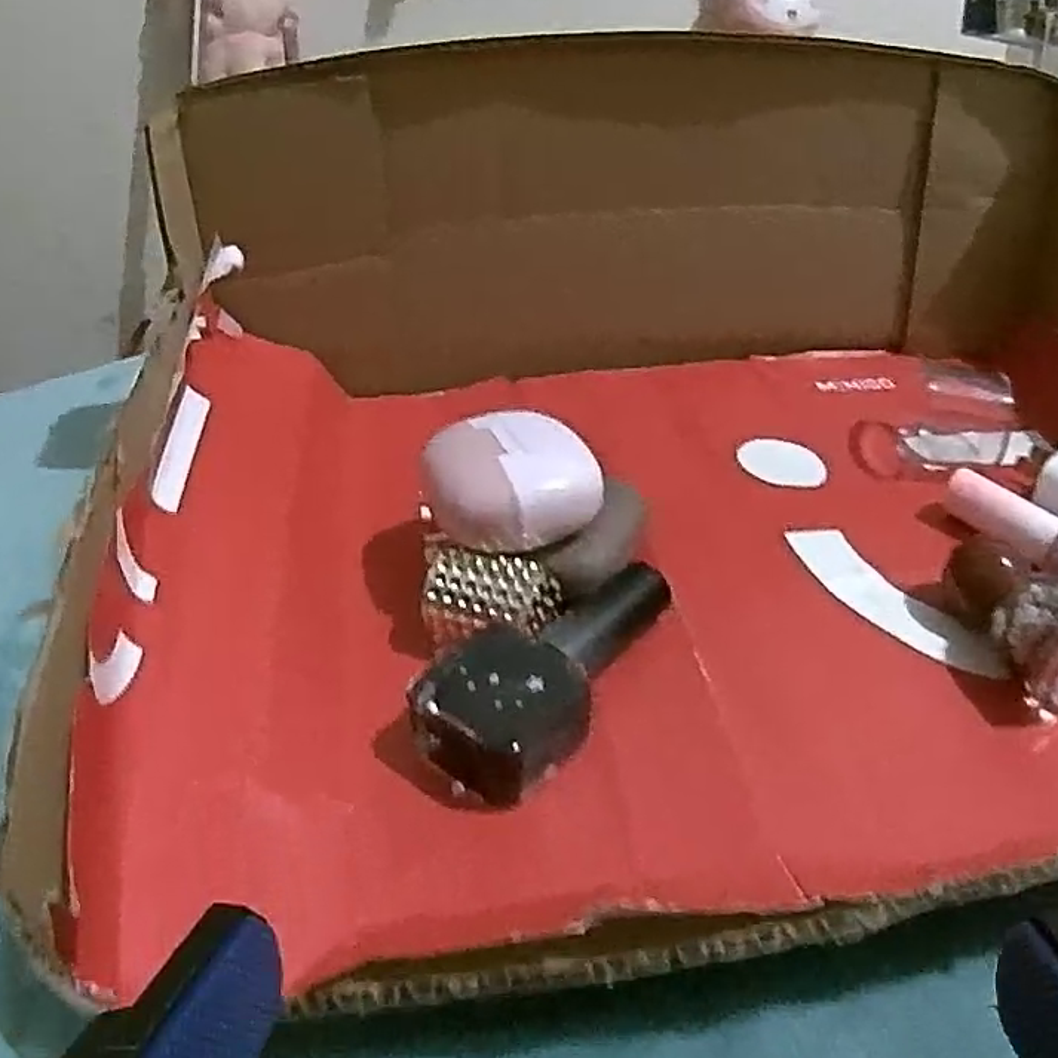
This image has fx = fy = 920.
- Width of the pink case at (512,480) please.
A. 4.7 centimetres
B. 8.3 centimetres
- A
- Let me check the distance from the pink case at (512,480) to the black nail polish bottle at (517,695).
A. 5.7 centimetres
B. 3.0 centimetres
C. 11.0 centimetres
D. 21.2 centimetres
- A
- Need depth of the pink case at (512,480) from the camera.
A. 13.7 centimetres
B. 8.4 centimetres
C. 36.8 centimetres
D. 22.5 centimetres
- D
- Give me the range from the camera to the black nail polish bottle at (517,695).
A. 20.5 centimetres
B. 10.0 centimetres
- A
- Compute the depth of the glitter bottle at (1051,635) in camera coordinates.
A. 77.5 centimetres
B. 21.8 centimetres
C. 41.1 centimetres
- B
